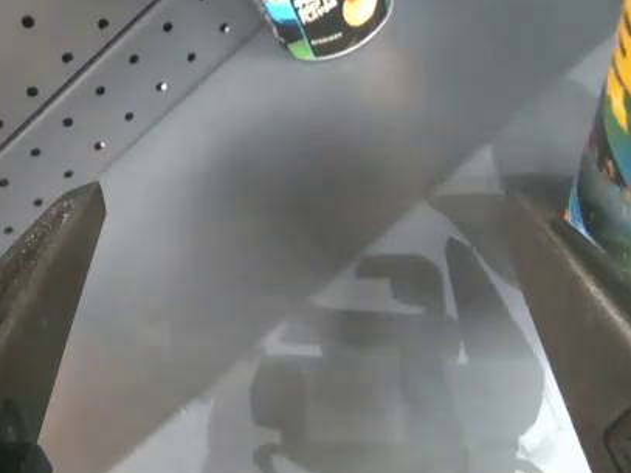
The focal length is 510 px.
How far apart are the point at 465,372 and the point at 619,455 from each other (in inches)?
4.05

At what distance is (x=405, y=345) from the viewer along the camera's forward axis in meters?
0.204

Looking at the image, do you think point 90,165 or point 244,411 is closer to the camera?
point 244,411

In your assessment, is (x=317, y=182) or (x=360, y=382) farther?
(x=317, y=182)

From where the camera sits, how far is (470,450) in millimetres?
183

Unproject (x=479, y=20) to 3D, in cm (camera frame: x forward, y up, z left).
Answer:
(25.3, 10.4, -7.8)

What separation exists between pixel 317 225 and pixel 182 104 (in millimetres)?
124

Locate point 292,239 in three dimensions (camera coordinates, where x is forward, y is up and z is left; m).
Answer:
(0.238, -0.001, 0.011)

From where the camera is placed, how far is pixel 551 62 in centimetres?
23.3

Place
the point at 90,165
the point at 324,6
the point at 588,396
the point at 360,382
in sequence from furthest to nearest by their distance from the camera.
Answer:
the point at 90,165, the point at 324,6, the point at 360,382, the point at 588,396

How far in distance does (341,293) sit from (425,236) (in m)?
0.042

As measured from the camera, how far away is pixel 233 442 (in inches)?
8.21

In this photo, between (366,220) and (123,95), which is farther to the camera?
(123,95)

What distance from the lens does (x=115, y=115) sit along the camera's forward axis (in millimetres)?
279

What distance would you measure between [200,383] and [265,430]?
0.037m

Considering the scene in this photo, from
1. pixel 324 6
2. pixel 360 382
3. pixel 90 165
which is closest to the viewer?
pixel 360 382

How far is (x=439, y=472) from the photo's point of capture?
18.3 cm

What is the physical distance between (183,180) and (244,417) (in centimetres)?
13.0

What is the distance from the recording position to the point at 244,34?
0.295 metres

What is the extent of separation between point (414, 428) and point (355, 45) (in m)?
0.185

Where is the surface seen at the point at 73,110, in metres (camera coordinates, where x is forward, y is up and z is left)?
(0.262, 0.068, 0.131)

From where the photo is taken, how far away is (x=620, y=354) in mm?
91

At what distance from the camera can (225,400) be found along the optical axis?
217 mm
